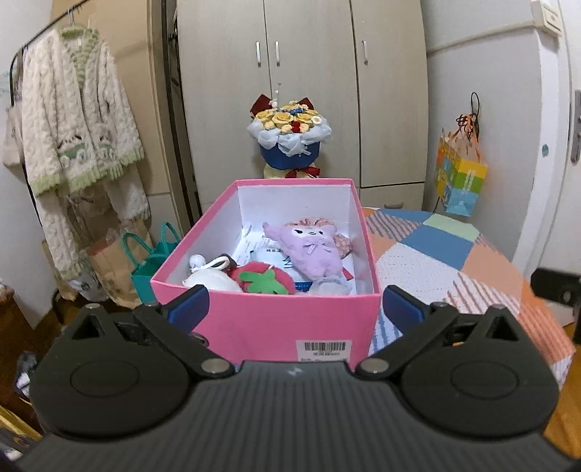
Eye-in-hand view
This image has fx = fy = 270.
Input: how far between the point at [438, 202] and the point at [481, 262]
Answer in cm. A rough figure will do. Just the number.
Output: 84
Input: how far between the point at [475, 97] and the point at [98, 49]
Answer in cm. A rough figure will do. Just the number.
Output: 147
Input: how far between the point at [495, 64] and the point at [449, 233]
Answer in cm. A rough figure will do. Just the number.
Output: 63
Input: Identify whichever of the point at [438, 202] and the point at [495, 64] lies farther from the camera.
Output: point at [438, 202]
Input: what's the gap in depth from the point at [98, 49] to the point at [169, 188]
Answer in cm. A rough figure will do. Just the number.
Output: 48
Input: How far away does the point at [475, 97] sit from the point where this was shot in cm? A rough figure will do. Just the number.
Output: 73
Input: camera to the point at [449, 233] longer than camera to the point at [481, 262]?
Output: Yes
